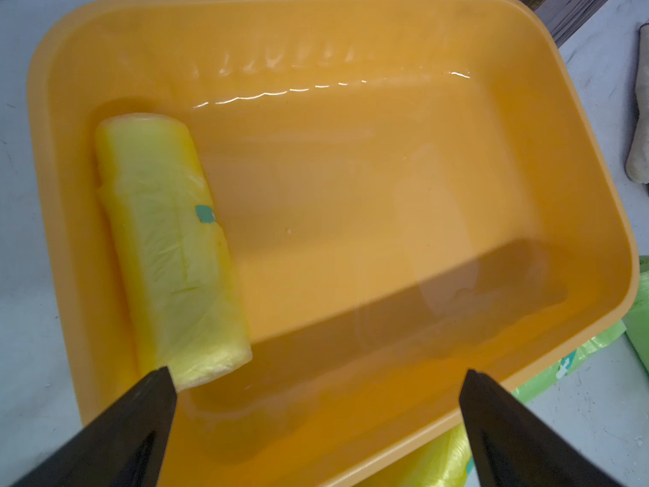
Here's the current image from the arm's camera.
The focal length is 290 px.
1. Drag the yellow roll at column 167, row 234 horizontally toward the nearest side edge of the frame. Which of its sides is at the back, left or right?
Right
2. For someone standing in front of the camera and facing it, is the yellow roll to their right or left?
Right
